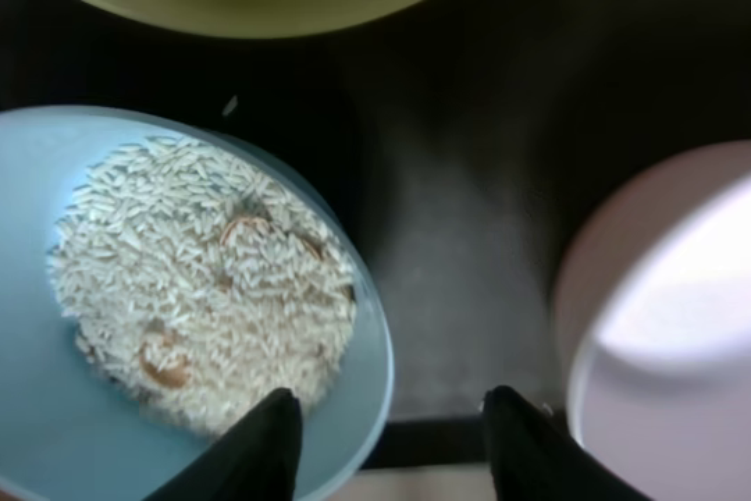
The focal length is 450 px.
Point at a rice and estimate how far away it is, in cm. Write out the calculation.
Pixel: (203, 266)
Opposite edges: (72, 201), (334, 375)
Size in pixels = √((334 − 72)² + (375 − 201)²) = 315 px
Real size ≈ 9.2 cm
Distance from the camera = focal length × real size ÷ size in pixels = 450 × 9.2 ÷ 315 = 13.1 cm
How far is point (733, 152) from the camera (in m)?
0.119
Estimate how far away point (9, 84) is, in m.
0.121
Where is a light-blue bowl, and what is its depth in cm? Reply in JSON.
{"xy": [39, 425], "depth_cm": 12.9}
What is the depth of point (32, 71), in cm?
12.0
